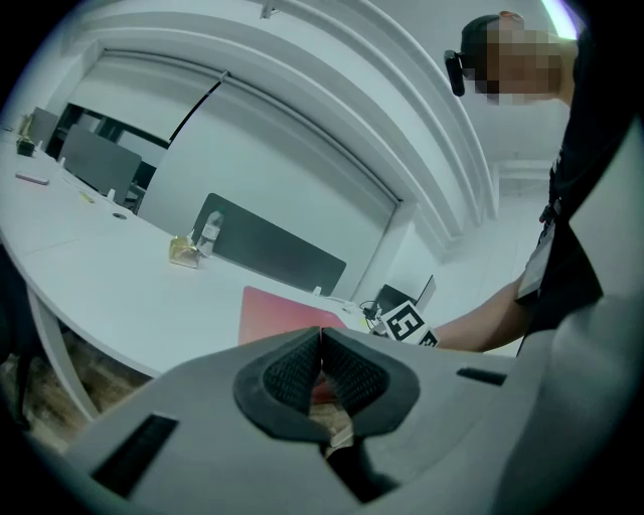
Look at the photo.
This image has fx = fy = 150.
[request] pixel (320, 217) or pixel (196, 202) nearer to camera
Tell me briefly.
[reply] Pixel (196, 202) is nearer.
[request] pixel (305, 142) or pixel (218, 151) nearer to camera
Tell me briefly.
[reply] Pixel (218, 151) is nearer.
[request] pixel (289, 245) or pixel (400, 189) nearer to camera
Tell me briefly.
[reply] Pixel (289, 245) is nearer.
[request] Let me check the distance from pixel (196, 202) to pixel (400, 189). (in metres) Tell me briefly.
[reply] Roughly 1.555 meters in a straight line.
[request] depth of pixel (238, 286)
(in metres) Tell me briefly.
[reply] Approximately 0.488 meters.
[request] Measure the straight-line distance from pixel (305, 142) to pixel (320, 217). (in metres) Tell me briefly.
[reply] approx 0.555 meters
